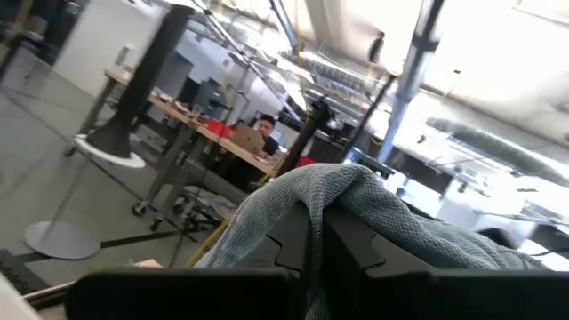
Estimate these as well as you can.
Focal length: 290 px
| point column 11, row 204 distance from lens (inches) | 72.8 |
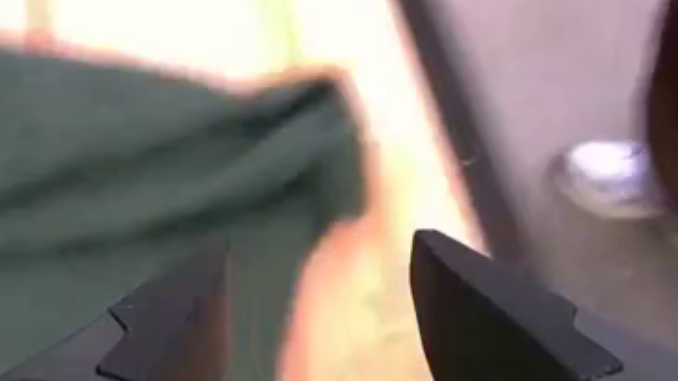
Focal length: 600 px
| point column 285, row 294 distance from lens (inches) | 7.5 |
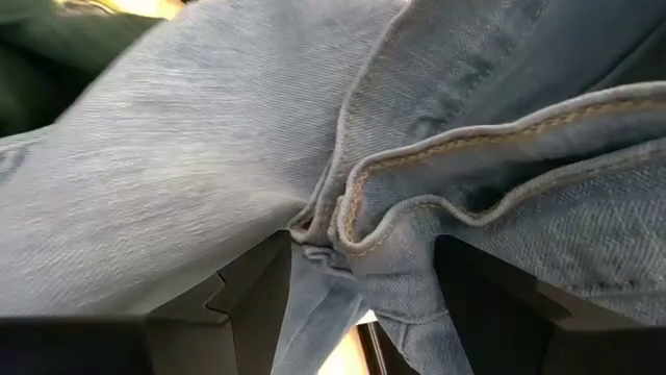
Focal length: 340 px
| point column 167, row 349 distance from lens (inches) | 1.5 |
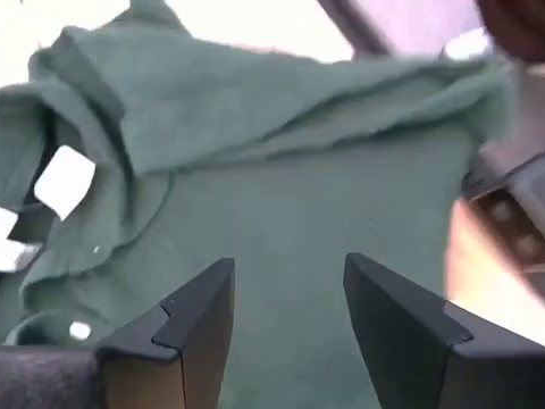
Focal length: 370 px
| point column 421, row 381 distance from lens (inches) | 2.7 |
